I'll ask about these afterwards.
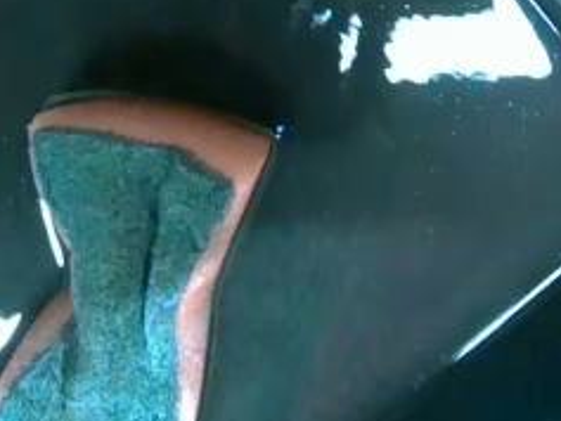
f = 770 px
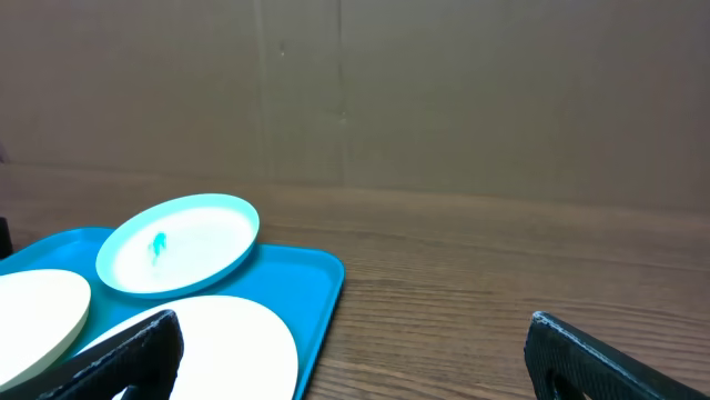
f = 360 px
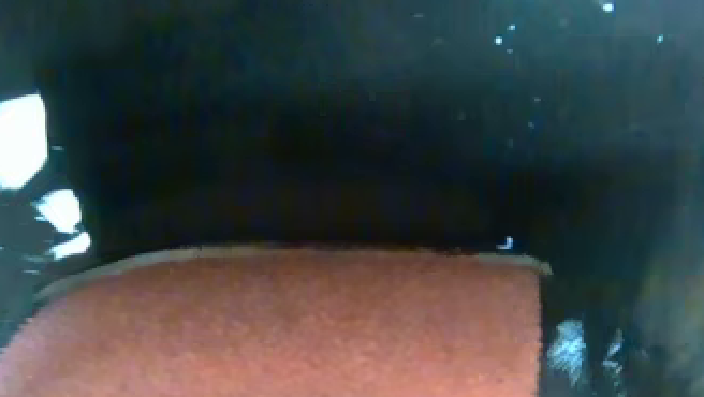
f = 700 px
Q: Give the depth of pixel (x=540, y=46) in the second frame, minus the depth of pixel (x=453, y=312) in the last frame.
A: 42.8 centimeters
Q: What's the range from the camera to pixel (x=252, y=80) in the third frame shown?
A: around 7.0 centimeters
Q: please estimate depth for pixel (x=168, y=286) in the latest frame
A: around 7.1 centimeters
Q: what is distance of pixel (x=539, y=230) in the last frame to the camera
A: around 7.6 centimeters
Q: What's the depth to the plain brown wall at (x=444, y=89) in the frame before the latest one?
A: around 55.3 centimeters
